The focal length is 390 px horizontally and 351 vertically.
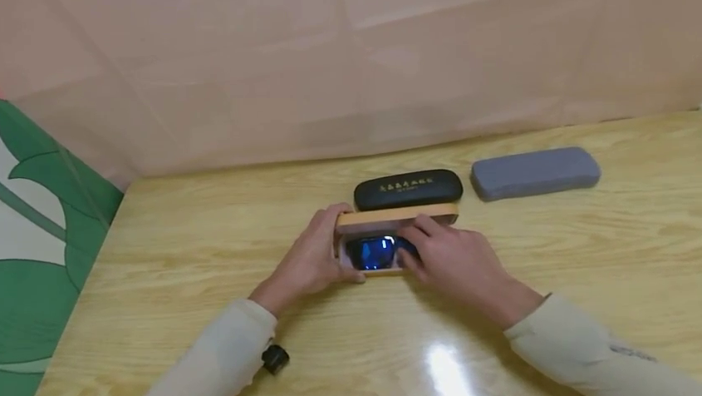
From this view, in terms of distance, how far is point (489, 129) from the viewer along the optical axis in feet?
2.24

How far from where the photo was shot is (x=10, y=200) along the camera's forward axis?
0.47m

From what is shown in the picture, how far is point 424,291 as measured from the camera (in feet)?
1.65

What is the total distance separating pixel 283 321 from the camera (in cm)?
54.2

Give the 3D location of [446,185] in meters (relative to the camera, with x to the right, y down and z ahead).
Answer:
(0.139, -0.022, 0.606)

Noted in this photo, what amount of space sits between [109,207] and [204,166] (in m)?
0.19

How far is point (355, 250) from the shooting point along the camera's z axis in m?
0.57

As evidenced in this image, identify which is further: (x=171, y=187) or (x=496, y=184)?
(x=171, y=187)

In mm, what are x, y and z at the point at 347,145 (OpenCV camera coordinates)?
(-7, -100, 673)

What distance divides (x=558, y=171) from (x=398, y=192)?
0.720 ft

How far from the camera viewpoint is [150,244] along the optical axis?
25.09 inches

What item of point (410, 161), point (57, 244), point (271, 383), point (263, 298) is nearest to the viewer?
point (263, 298)

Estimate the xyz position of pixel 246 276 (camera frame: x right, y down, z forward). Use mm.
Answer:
(-155, 128, 585)

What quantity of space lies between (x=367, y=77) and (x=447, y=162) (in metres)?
0.22

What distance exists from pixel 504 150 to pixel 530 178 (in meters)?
0.11

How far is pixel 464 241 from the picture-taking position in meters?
0.46

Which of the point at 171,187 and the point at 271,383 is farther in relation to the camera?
the point at 171,187

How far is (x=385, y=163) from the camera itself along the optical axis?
695 mm

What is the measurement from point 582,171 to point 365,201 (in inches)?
11.90

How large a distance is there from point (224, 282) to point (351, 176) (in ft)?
0.91

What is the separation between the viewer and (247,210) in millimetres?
659

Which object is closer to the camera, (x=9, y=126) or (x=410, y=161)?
(x=9, y=126)

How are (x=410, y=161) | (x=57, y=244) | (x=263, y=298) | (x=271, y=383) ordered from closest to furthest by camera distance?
(x=263, y=298) → (x=271, y=383) → (x=57, y=244) → (x=410, y=161)
